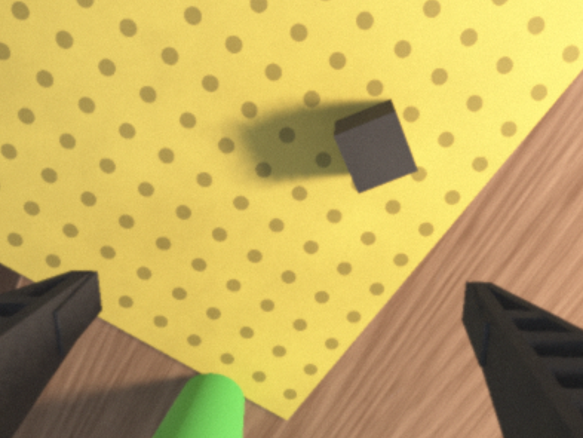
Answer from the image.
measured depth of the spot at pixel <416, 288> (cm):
40.1
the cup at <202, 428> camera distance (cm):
37.5
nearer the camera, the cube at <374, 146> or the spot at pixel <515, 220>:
cube at <374, 146>
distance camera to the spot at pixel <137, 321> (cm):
42.7
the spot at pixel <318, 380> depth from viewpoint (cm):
43.3
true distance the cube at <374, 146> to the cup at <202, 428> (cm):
20.4
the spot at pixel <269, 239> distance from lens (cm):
39.4
